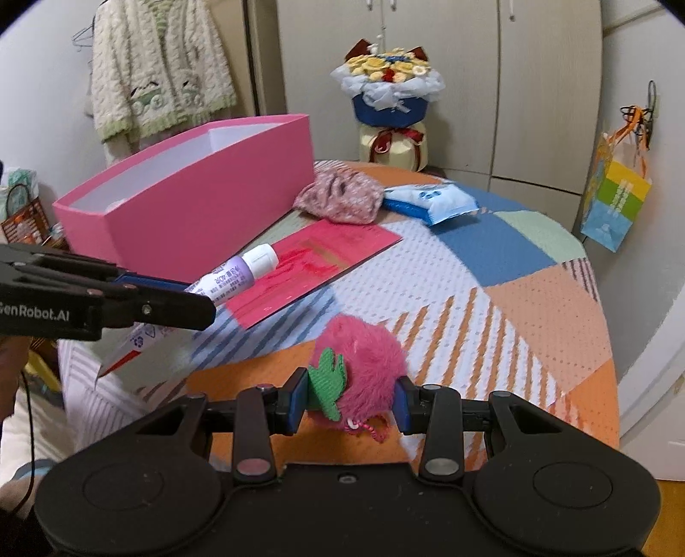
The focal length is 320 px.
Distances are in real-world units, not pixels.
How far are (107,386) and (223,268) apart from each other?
0.147 meters

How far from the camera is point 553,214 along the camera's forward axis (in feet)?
2.989

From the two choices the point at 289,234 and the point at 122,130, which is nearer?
the point at 289,234

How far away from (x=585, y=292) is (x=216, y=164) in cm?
37.7

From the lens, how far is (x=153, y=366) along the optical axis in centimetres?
20.9

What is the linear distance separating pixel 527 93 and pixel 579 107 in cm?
18.3

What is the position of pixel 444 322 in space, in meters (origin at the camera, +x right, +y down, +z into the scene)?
(0.074, 0.016, 0.233)

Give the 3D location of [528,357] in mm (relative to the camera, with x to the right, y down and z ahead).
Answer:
(132, 41, 202)

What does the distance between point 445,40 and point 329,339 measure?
0.993m

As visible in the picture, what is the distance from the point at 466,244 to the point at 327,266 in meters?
0.146

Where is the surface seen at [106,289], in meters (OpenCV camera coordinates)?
(-0.100, -0.005, 0.105)

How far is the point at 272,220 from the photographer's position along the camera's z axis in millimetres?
355

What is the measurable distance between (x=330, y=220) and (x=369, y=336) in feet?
0.757

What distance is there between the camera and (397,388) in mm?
122

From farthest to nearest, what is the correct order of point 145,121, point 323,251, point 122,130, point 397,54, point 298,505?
point 145,121, point 122,130, point 397,54, point 323,251, point 298,505

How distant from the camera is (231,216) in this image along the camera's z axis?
0.966ft

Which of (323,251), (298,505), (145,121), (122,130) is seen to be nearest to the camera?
(298,505)

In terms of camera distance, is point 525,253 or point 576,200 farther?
point 576,200

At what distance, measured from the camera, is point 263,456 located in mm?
62

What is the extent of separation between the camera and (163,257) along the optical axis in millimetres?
235

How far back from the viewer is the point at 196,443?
0.223ft

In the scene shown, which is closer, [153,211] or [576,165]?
[153,211]

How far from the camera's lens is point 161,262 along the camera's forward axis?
23.5 cm
